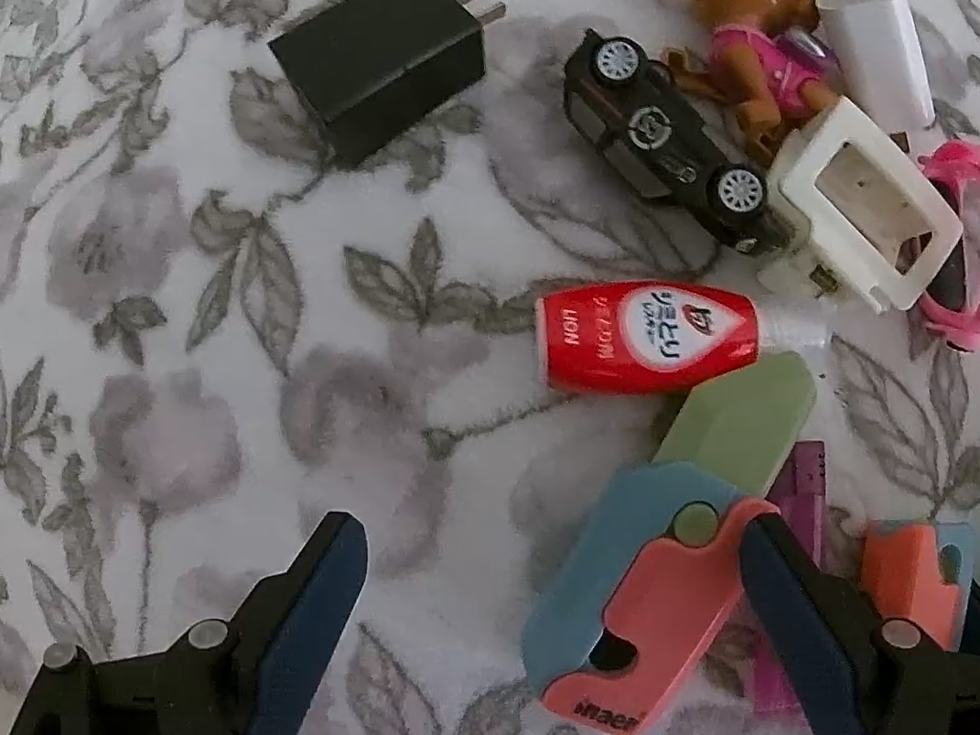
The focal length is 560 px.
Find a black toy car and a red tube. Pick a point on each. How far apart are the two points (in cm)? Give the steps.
Black toy car: pixel (620, 99), depth: about 12.3 cm
Red tube: pixel (645, 334), depth: about 12.6 cm
Difference in the image plane: about 5.7 cm
Depth difference = 12.6 - 12.3 = 0.3 cm
Distance = sqrt(difference in the image plane^2 + depth difference^2) = sqrt(5.7^2 + 0.3^2) = 5.7 cm
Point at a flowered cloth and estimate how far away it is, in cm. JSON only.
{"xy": [122, 330], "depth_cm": 14.5}
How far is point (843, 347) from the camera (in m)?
0.145
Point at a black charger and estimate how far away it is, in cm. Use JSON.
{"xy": [396, 49], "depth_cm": 12.8}
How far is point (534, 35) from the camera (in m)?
0.155
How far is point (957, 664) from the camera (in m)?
0.062
